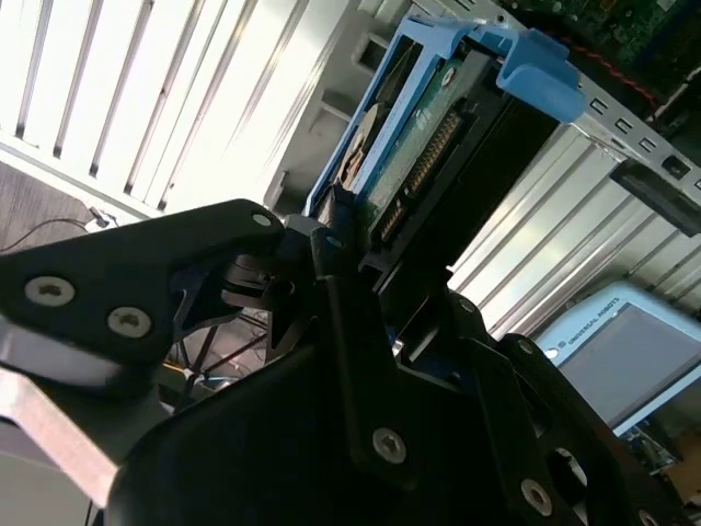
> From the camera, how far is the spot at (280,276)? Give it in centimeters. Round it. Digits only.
11
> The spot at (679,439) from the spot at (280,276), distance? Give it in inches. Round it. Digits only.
96
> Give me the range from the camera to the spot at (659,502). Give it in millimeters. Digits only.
84
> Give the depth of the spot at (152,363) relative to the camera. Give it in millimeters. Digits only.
65
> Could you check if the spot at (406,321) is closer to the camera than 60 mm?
no
